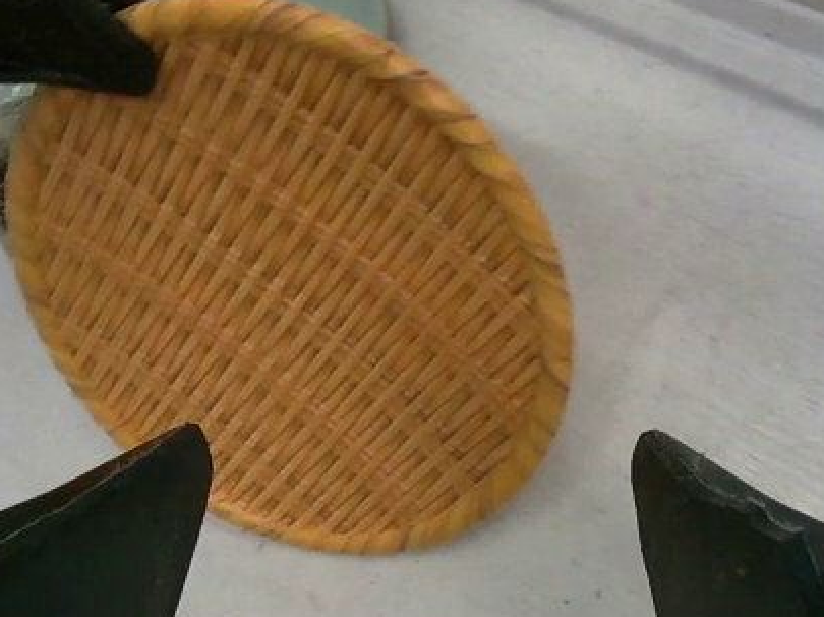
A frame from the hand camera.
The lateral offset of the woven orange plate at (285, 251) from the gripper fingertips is 4.1 centimeters left.
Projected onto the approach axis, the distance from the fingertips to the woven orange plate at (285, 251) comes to 8.4 centimeters.
